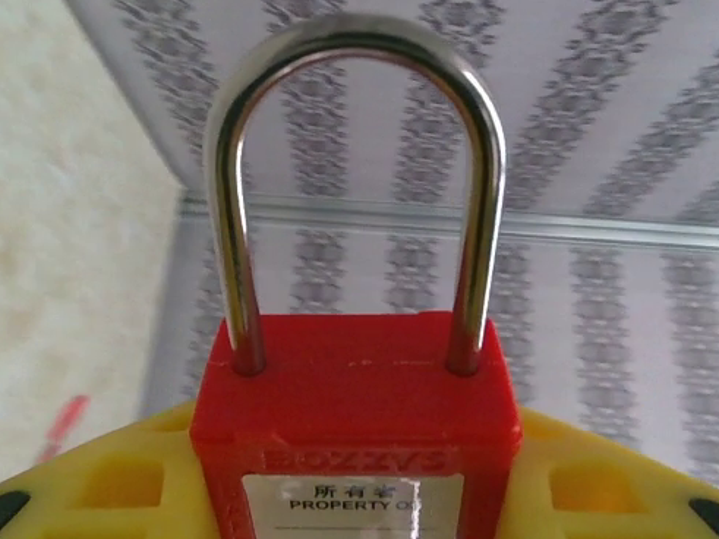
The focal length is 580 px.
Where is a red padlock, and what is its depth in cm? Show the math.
Location: (355, 438)
Edge pixels: (224, 292), (488, 292)
Span in pixels = 488 - 224 = 264 px
Real span: about 3.3 cm
Depth = focal length * real span / span in pixels = 580 * 3.3 / 264 = 7.2 cm
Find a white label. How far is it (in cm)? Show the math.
Location: (371, 523)
Edge pixels: (254, 522), (457, 522)
Span in pixels = 457 - 254 = 203 px
Real span: about 2.7 cm
Depth = focal length * real span / span in pixels = 580 * 2.7 / 203 = 7.7 cm
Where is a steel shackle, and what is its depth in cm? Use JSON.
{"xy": [391, 40], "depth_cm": 5.7}
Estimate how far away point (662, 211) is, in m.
0.81
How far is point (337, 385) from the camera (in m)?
0.07
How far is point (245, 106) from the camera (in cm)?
6.2
